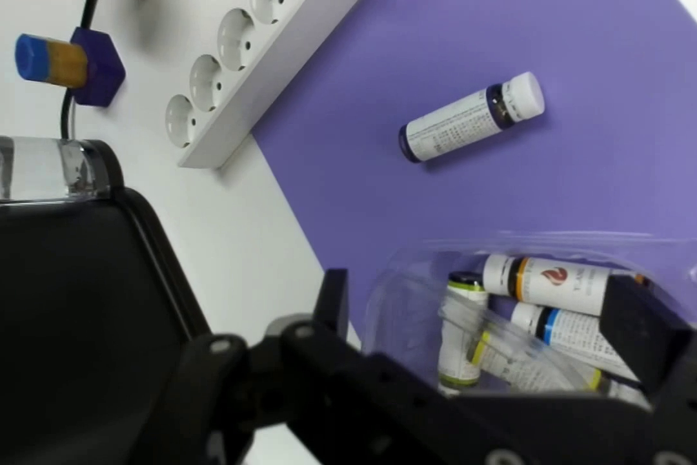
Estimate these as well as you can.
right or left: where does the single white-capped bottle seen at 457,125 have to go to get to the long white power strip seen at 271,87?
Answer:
left
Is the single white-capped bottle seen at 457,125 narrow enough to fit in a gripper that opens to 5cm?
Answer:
yes
